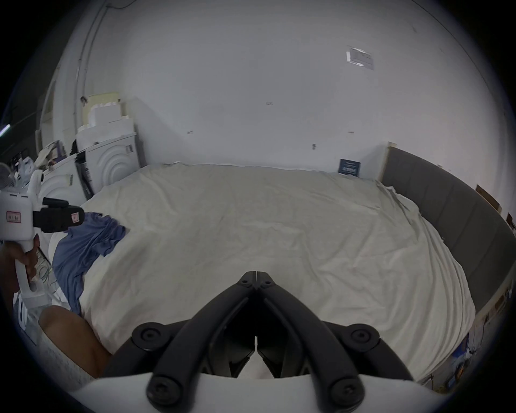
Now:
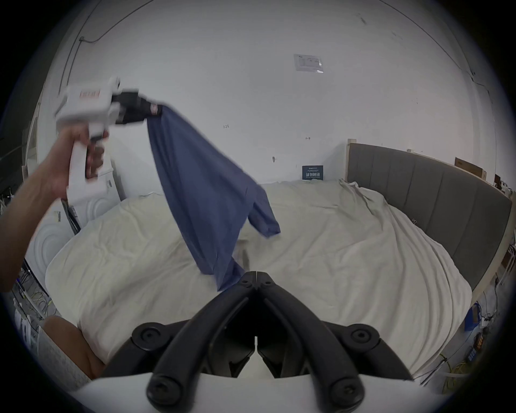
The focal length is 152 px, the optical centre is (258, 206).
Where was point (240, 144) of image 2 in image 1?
[282, 125]
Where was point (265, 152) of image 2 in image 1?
[306, 137]
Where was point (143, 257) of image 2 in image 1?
[174, 235]
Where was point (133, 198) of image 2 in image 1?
[155, 165]
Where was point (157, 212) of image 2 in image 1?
[187, 183]
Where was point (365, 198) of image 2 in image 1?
[401, 205]
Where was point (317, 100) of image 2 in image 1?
[365, 97]
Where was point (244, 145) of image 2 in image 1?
[286, 127]
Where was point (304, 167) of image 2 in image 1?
[342, 160]
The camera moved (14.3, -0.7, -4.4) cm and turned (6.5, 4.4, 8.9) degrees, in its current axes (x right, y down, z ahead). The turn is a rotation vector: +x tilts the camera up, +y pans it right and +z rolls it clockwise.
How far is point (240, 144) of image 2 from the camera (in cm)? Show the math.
Same point in image 1: (282, 125)
Lens distortion: too large to triangulate
Estimated depth ~ 107.8 cm
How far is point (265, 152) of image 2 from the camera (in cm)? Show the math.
Same point in image 1: (306, 137)
Lens distortion: too large to triangulate
Estimated depth ~ 109.8 cm
